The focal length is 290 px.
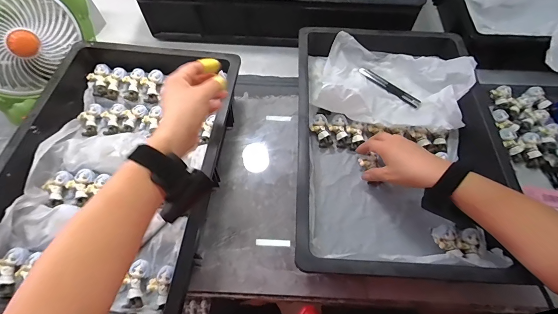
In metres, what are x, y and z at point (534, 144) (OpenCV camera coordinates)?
(0.415, -0.020, 0.471)

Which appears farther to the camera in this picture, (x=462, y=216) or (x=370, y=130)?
(x=370, y=130)

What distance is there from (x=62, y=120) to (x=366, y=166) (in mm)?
540

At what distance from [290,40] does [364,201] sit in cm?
40.4

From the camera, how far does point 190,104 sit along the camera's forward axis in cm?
32.0

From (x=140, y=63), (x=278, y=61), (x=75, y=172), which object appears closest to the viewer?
(x=75, y=172)

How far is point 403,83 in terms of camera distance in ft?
1.810

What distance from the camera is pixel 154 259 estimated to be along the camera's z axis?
16.86 inches

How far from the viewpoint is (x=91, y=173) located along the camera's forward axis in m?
0.477

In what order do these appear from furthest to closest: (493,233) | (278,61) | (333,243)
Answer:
(278,61) > (333,243) > (493,233)

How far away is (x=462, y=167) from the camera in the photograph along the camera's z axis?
18.33 inches

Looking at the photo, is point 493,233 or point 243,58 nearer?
point 493,233

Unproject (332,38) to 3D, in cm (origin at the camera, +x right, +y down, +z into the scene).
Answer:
(10.3, -22.9, 56.3)

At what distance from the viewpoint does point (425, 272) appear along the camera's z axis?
34.1cm

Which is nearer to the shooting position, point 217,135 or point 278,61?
point 217,135

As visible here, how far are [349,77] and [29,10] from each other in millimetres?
560

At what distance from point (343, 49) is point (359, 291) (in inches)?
16.87

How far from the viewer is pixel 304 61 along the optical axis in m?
0.516

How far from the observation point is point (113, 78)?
551 millimetres

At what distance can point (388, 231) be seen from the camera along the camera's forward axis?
44.8 centimetres

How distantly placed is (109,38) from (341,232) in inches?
26.57

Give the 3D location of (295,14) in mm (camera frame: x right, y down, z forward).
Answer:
(35, -298, 607)

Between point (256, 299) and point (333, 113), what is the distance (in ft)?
1.108
